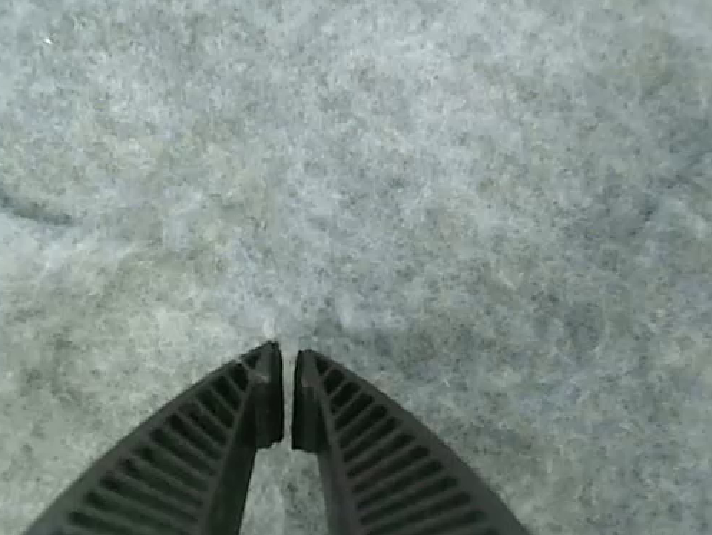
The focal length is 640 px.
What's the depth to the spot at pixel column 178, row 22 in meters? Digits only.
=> 0.151
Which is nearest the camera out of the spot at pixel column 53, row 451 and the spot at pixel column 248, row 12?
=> spot at pixel column 53, row 451
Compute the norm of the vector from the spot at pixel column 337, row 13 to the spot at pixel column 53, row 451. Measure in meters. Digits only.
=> 0.116
